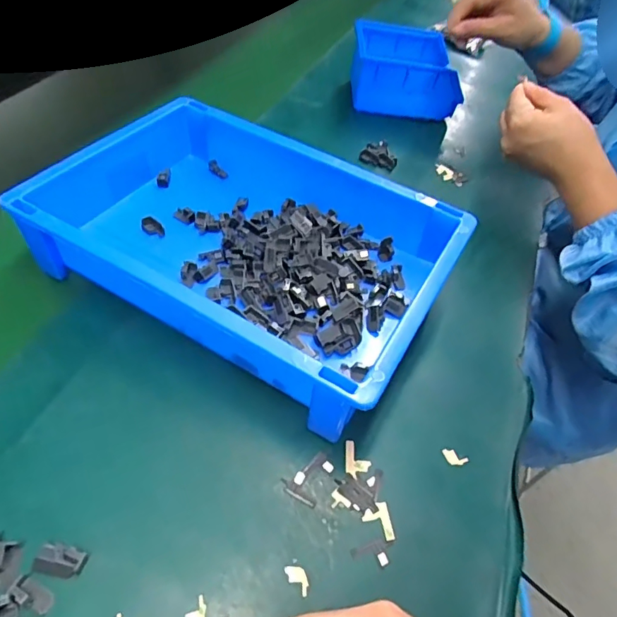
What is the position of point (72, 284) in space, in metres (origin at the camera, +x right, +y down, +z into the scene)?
(-0.195, -0.020, 0.393)

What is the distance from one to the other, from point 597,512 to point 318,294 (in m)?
1.02

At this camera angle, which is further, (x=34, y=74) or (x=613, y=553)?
(x=613, y=553)

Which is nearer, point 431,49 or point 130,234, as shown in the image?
point 130,234

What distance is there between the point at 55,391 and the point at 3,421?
0.03 meters

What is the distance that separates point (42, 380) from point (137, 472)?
0.10 metres

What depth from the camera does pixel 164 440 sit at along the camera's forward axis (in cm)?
30.8

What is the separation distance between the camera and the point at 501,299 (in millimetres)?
437

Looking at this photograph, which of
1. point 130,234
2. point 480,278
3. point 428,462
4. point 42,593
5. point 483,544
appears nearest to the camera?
point 42,593

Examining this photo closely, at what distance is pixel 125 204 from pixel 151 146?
0.201ft

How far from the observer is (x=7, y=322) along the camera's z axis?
1.195ft

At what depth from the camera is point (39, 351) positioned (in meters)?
0.34

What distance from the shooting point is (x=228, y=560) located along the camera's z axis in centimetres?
27.1

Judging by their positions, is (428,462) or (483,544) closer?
(483,544)

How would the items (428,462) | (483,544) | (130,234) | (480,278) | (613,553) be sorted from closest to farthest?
(483,544) < (428,462) < (130,234) < (480,278) < (613,553)

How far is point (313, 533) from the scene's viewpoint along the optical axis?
289 mm

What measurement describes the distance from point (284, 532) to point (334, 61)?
64.4 centimetres

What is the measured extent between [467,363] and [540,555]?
819 mm

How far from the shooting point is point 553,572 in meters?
0.96

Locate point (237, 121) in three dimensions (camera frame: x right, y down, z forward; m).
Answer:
(-0.068, -0.178, 0.455)

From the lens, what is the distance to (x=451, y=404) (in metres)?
0.36

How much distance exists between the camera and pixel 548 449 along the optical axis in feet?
2.19

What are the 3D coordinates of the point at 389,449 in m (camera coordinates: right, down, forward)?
(0.056, 0.097, 0.329)
